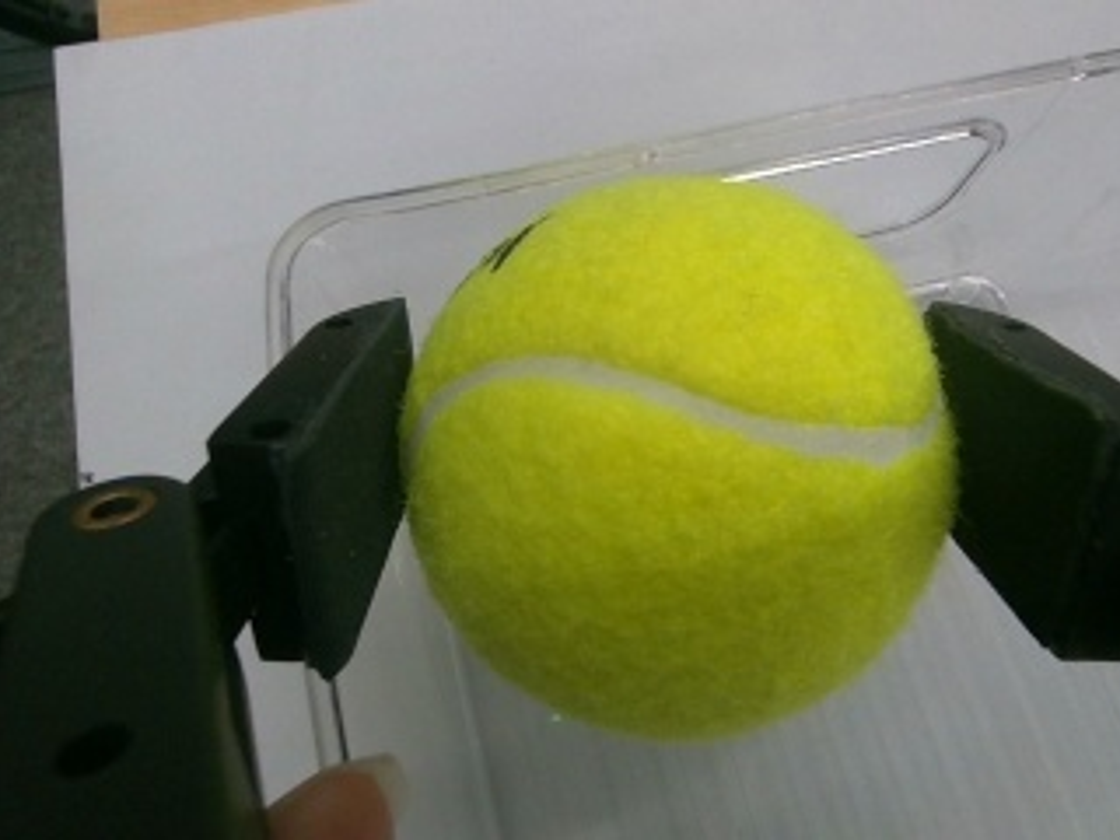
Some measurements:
What's the yellow tennis ball's width (centimetres)? around 6.5 cm
